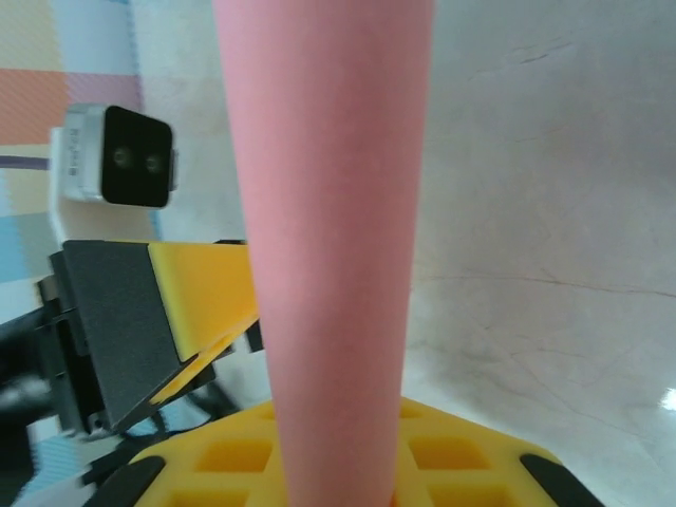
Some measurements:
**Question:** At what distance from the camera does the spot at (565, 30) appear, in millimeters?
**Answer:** 135 millimeters

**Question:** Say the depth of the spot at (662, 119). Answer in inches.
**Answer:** 4.7 inches

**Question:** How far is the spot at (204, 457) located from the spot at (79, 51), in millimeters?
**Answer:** 605 millimeters

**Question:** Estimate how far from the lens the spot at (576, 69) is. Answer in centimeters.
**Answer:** 13.5 centimeters

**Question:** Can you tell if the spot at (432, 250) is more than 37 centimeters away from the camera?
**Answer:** no

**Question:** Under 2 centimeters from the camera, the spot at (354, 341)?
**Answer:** no

